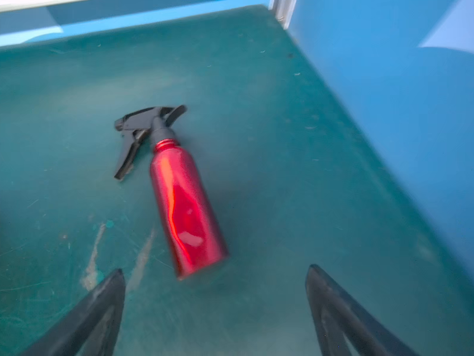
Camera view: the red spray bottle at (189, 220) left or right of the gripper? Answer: left
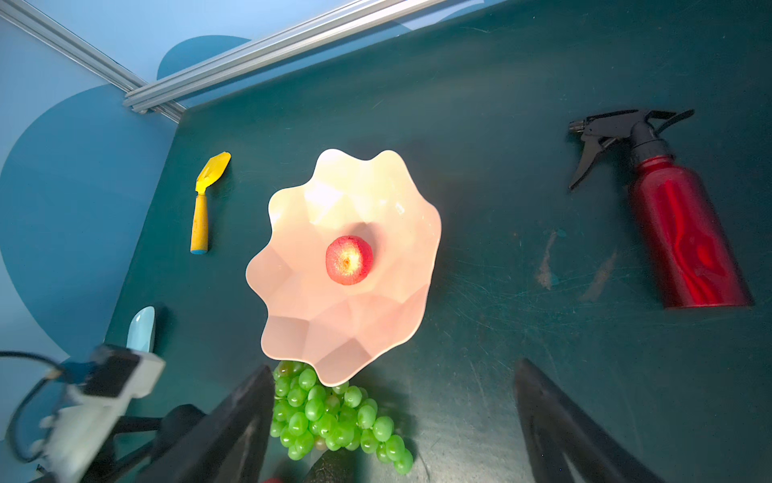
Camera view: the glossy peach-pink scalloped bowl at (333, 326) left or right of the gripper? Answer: left
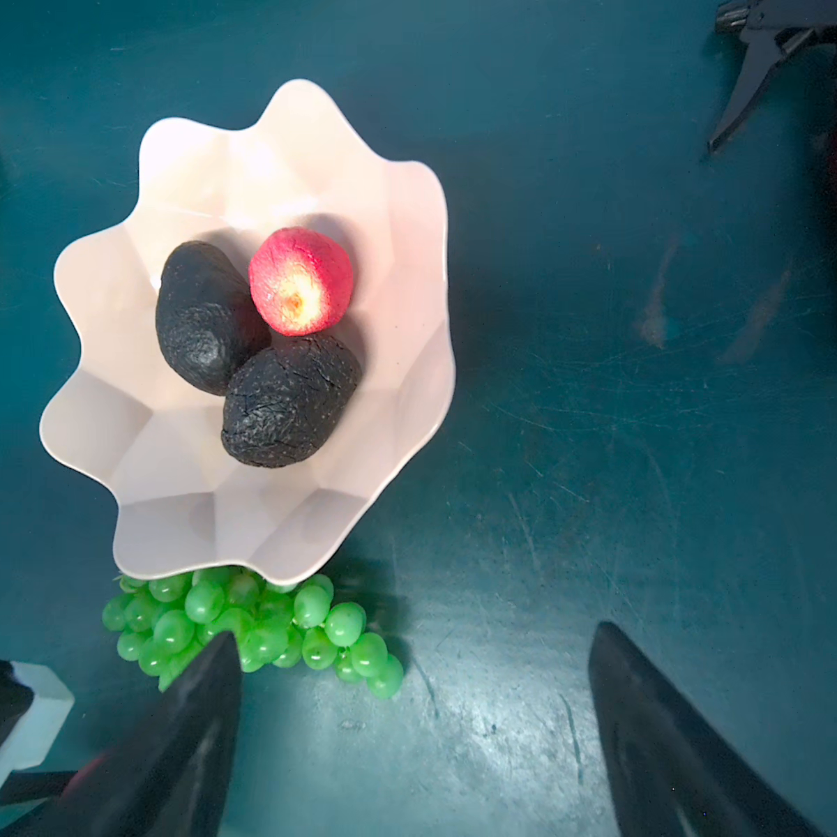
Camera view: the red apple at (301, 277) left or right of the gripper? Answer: left
